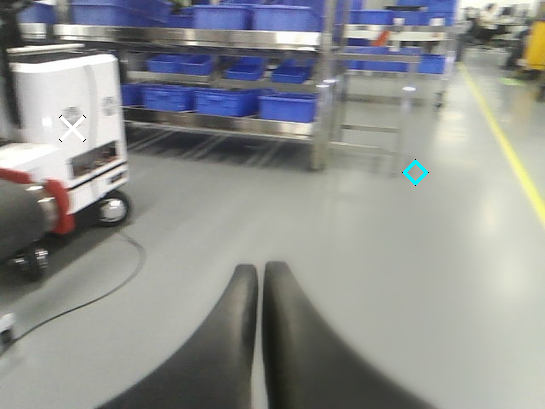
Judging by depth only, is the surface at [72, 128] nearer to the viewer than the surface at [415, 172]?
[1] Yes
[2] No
1
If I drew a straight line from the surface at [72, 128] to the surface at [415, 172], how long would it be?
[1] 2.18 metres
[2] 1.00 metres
1
